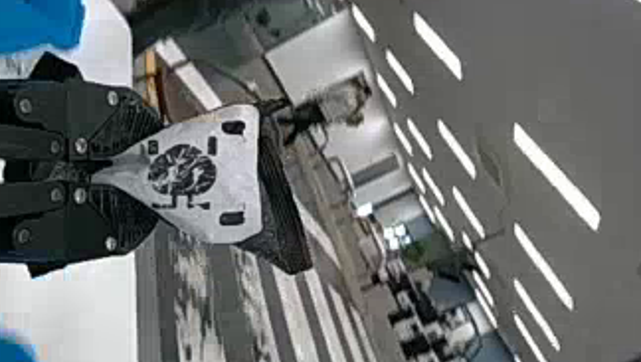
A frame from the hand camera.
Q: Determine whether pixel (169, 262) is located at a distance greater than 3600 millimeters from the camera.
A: no
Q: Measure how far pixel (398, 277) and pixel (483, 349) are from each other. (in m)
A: It's about 1.774 meters.
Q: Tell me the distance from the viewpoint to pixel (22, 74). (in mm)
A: 446 millimeters, roughly.
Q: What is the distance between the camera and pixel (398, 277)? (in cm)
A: Close to 776.4 centimeters.
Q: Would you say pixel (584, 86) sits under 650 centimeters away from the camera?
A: yes
